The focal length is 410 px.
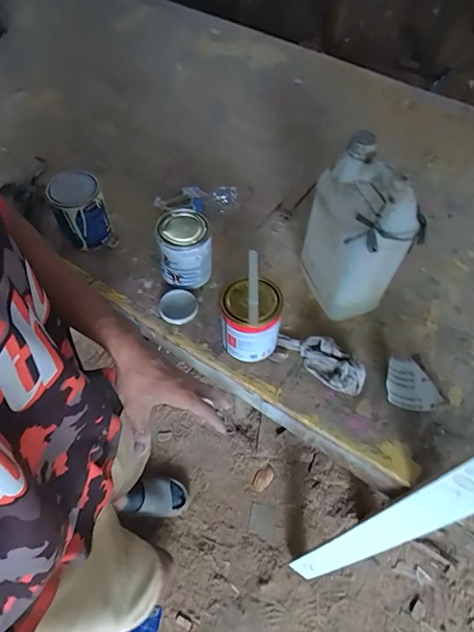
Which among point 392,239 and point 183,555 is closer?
point 392,239

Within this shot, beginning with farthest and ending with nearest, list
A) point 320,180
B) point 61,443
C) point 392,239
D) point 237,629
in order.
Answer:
point 237,629 > point 320,180 > point 392,239 > point 61,443

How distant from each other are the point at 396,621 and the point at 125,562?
37.65 inches

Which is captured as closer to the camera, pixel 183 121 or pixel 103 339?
pixel 103 339

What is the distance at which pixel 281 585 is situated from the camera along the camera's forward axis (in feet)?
4.152

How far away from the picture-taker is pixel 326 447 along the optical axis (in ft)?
2.496

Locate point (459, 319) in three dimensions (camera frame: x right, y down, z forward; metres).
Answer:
(0.462, 0.008, 0.843)

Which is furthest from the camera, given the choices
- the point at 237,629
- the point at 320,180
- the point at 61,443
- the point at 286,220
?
the point at 237,629

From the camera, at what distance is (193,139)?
121.6cm

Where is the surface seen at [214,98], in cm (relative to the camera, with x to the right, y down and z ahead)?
(-6.9, -66.0, 123.2)

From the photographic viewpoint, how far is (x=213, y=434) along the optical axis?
149.4 centimetres

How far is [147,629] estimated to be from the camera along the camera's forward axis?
121.0cm

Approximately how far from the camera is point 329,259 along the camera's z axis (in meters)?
0.732

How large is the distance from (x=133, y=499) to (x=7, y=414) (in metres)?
1.164

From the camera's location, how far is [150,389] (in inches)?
20.79

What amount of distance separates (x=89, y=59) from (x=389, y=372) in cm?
148.3

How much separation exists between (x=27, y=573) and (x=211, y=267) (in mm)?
598

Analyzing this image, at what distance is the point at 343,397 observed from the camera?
0.740 meters

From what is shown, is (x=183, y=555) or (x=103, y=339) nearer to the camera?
(x=103, y=339)

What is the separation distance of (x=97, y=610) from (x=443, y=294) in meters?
0.853

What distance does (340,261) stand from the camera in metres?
0.687

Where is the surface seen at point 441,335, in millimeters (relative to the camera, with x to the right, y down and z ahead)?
(415, 39, 823)

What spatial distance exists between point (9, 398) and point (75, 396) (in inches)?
3.33
